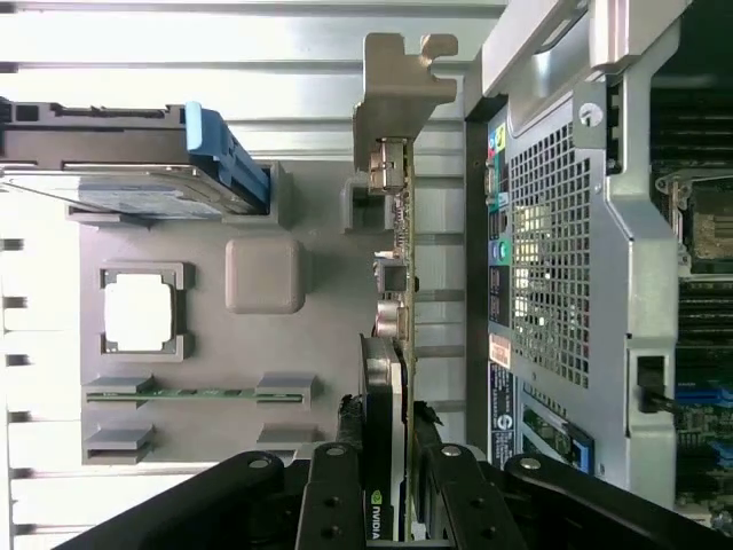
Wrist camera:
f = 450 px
The distance between the lens and the spot at (139, 195) is 21.0 centimeters.
Depth comparison of the spot at (420, 204) and the spot at (370, 351): the farther is the spot at (420, 204).
distance from the spot at (176, 398) to the spot at (370, 351) is roughly 18.8 centimeters
Seen from the camera, of the spot at (352, 502) and the spot at (151, 267) the further one is the spot at (151, 267).
The spot at (91, 277) lies at roughly 30.4 centimeters from the camera.
As the crow flies, the spot at (139, 195) to the spot at (91, 277) is 13.0 centimeters.
The image puts the spot at (176, 398) at a depth of 28.4 centimeters.
